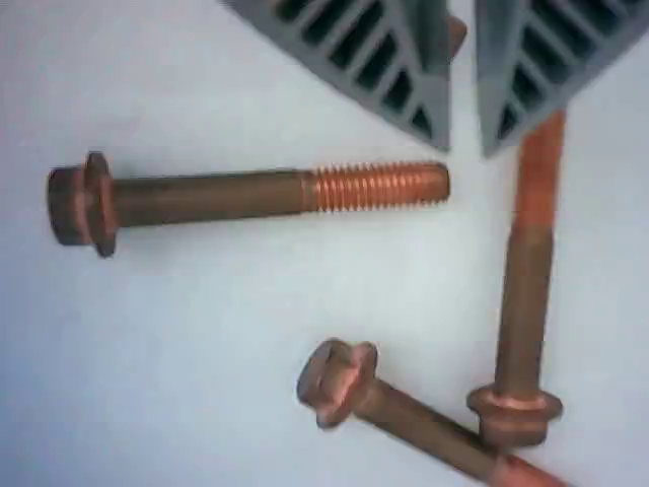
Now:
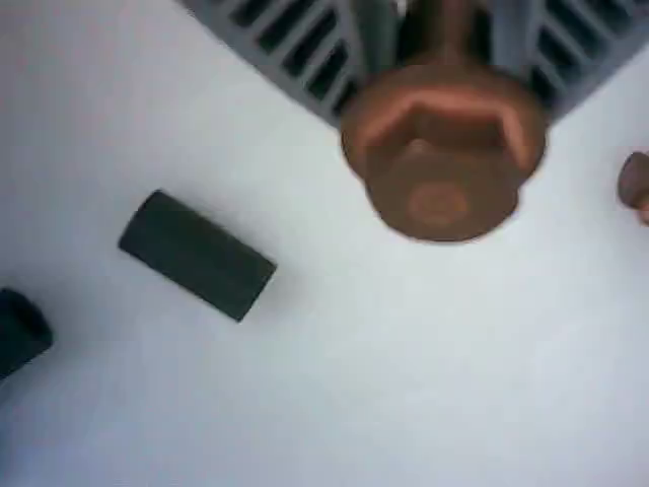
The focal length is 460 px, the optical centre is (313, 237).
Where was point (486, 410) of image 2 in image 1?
out of view
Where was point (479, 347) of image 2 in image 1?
out of view
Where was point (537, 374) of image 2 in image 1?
out of view
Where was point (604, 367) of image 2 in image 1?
out of view
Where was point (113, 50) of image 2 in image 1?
out of view
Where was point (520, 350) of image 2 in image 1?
out of view
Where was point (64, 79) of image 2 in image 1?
out of view
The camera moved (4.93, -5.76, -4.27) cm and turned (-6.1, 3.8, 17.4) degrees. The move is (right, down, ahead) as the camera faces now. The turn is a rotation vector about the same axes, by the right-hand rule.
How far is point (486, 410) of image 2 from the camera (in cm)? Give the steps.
Same point in image 1: out of view, so can't triangulate
Depth ≈ 23.7 cm
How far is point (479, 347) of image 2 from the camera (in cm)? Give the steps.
Same point in image 1: out of view, so can't triangulate
Depth ≈ 24.0 cm
